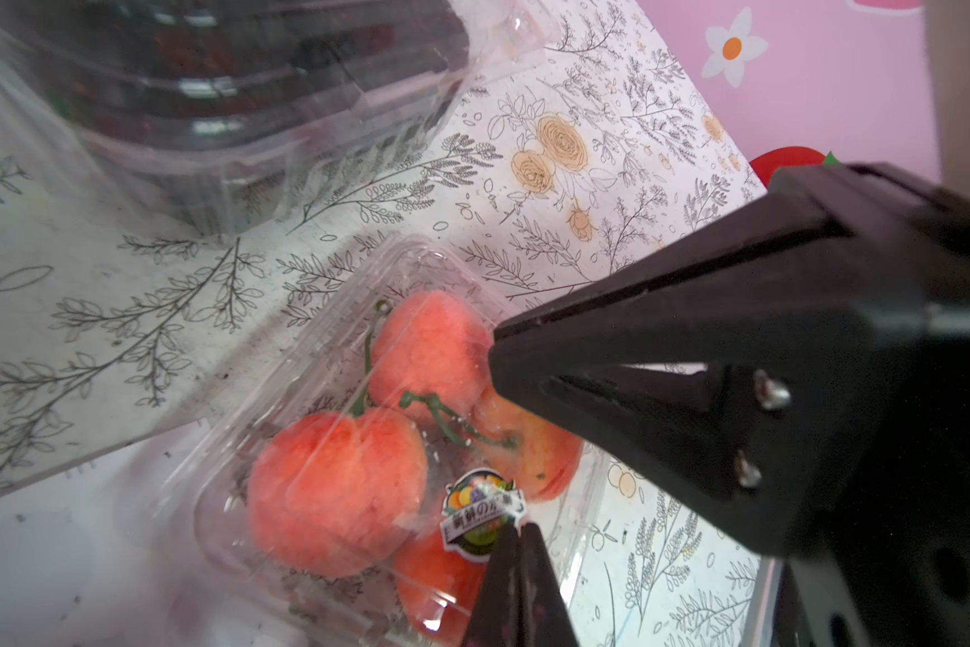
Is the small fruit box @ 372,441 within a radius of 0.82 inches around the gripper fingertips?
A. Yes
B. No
B

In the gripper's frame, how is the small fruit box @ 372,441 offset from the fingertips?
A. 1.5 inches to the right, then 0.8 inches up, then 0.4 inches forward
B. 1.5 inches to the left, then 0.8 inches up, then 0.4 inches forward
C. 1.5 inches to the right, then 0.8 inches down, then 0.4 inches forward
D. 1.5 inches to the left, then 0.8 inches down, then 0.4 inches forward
B

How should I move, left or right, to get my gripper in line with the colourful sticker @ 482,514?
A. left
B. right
A

